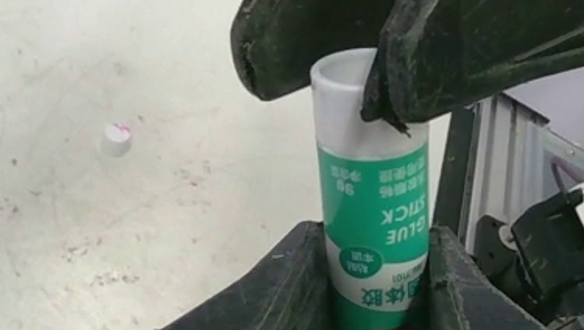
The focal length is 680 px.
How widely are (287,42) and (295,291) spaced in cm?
4.1

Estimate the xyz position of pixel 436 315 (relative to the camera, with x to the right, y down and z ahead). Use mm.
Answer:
(23, 24, 107)

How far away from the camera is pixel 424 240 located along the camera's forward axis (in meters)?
0.12

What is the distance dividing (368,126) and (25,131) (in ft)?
1.61

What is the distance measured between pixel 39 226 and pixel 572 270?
39.2cm

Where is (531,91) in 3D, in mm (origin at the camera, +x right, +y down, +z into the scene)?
(298, -92, 803)

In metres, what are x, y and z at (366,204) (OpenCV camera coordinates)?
(0.013, 0.007, 0.114)

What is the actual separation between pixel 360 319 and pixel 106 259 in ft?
1.36

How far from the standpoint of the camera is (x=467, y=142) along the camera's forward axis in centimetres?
74.4

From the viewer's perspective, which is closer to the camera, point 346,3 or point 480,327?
point 480,327

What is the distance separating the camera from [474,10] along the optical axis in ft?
0.32

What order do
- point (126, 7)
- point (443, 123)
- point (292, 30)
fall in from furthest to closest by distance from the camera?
point (443, 123)
point (126, 7)
point (292, 30)

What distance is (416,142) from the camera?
0.360 feet

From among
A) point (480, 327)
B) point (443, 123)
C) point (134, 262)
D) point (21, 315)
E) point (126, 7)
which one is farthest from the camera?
point (443, 123)

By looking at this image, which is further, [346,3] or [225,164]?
[225,164]

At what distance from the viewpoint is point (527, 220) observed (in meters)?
0.54

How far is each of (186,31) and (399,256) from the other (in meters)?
0.59

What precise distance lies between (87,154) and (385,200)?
47.6 centimetres

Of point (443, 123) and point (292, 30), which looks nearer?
point (292, 30)

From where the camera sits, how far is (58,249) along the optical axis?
0.50 m

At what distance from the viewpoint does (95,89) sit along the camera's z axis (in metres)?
0.60

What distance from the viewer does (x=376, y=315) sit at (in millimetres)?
124

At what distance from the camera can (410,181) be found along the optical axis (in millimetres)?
112
